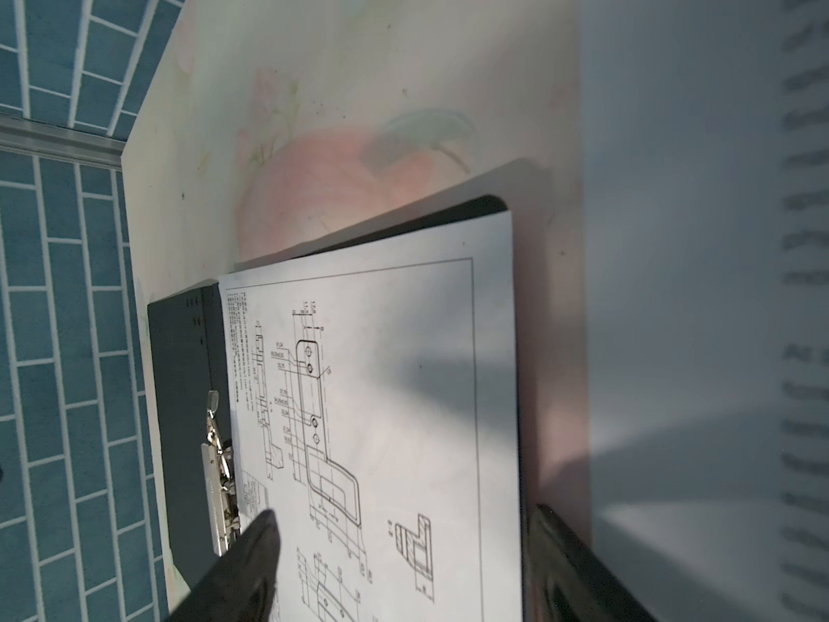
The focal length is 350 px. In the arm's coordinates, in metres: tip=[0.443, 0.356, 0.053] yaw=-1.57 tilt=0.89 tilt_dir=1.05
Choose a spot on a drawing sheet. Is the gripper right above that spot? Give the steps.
Drawing sheet: pixel (377, 377)
Spot straight below the gripper: (450, 488)
Gap right in the picture ≈ -0.032 m
Gap up in the picture ≈ 0.029 m
Picture right, in the arm's axes = (cos(yaw), sin(yaw)) = (cos(-1.57), sin(-1.57)) = (0.001, -1.000)
Picture up, in the arm's axes = (-sin(yaw), cos(yaw)) = (1.000, 0.001)
Move = gap right * picture right + gap up * picture up = -0.032 * (0.001, -1.000) + 0.029 * (1.000, 0.001) = (0.029, 0.032) m
New position = tip + move = (0.443, 0.356) + (0.029, 0.032) = (0.472, 0.388) m
Distance to move = sqrt(0.029^2 + 0.032^2) = 0.043 m
Lined up (within 0.02 m)? 0.043 >= 0.02, so no
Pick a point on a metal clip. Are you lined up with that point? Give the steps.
Metal clip: pixel (220, 485)
Spot straight below the gripper: (450, 488)
Gap right in the picture ≈ -0.210 m
Gap up in the picture ≈ -0.074 m
Picture right, in the arm's axes = (cos(yaw), sin(yaw)) = (cos(-1.57), sin(-1.57)) = (0.001, -1.000)
Picture up, in the arm's axes = (-sin(yaw), cos(yaw)) = (1.000, 0.001)
Move = gap right * picture right + gap up * picture up = -0.210 * (0.001, -1.000) + (-0.074) * (1.000, 0.001) = (-0.074, 0.210) m
New position = tip + move = (0.443, 0.356) + (-0.074, 0.210) = (0.369, 0.566) m
Distance to move = sqrt((-0.074)^2 + 0.210^2) = 0.223 m
Lined up (within 0.02 m)? 0.223 >= 0.02, so no
